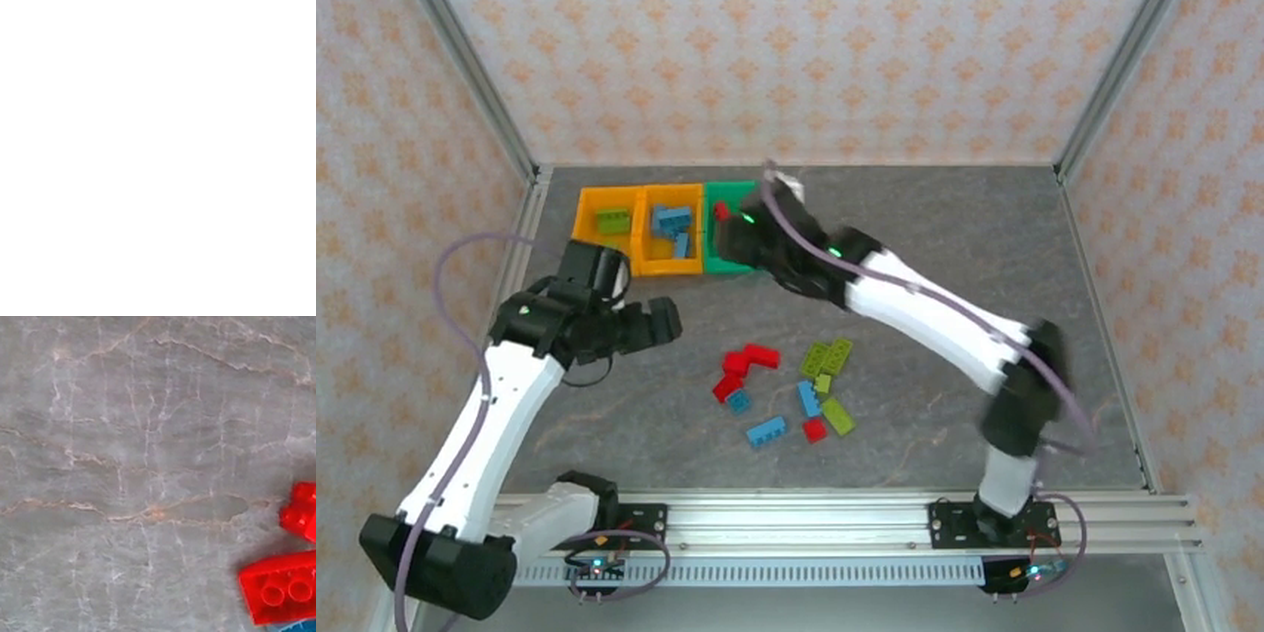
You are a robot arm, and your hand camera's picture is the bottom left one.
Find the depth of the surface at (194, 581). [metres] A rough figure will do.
Looks like 0.33 m.
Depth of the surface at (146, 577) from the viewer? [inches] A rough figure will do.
Depth: 13 in.
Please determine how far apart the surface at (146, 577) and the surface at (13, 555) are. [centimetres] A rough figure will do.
It comes to 8 cm.
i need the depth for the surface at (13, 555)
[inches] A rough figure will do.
It's roughly 12 in from the lens.
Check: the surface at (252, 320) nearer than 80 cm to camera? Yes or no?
yes
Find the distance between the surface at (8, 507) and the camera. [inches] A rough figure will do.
It's 12 in away.
